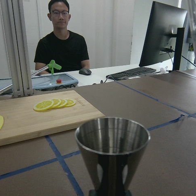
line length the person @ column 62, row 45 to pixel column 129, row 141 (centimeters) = 169.6
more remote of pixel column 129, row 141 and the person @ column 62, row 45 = person @ column 62, row 45
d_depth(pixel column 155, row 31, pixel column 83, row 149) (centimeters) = 87.2
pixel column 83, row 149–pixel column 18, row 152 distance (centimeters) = 31.7
